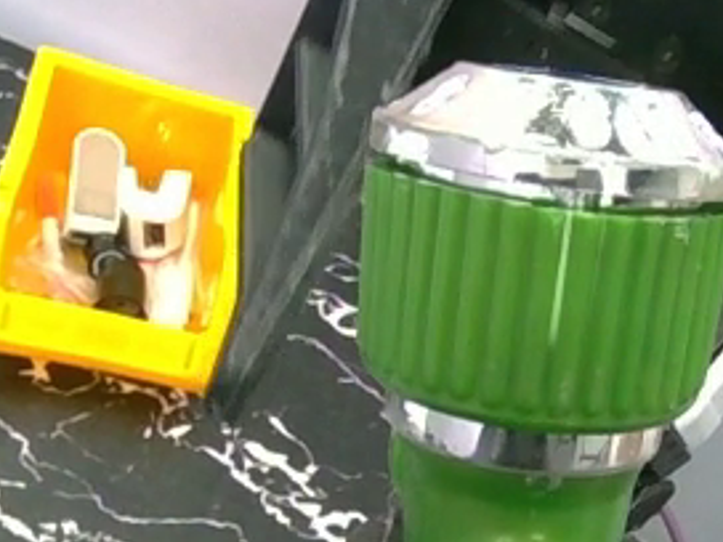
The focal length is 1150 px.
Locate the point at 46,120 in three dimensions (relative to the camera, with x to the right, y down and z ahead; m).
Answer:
(-0.163, -0.077, 0.647)

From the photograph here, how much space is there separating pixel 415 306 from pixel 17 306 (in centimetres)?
50.0

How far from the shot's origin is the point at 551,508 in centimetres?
10.8

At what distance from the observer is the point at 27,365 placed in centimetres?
60.8

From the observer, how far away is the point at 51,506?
551 mm

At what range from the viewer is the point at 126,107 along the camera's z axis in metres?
0.68

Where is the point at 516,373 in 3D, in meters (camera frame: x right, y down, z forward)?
(0.014, 0.009, 0.102)

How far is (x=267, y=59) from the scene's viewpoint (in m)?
0.81

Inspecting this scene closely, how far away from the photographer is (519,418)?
104mm

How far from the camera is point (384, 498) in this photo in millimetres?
620

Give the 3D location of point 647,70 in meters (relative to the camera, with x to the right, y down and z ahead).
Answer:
(0.052, -0.036, 0.206)

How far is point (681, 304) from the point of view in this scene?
103 mm

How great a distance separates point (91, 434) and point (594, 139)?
1.712 feet

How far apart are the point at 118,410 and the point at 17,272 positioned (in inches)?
3.41

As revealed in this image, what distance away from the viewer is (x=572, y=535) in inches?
4.29
